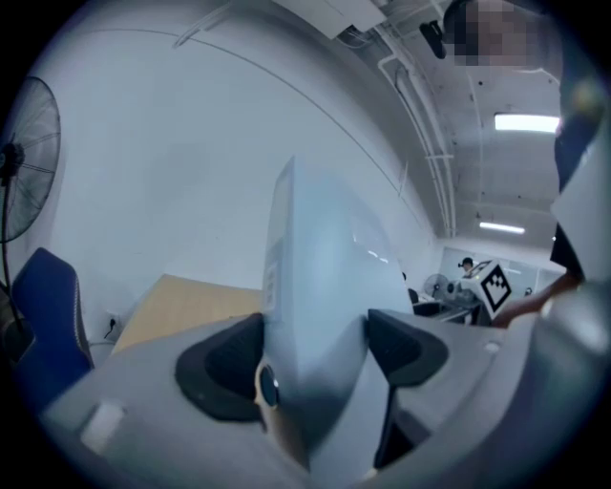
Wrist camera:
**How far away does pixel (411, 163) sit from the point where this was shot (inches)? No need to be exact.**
The camera is 75 in from pixel (411, 163).

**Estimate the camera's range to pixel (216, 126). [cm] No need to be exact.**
It's 55 cm away.

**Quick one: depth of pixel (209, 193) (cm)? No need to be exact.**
Roughly 62 cm from the viewpoint.

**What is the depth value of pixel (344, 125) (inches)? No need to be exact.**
Around 41 in.

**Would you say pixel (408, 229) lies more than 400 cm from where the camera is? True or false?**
false

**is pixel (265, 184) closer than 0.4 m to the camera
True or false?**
false

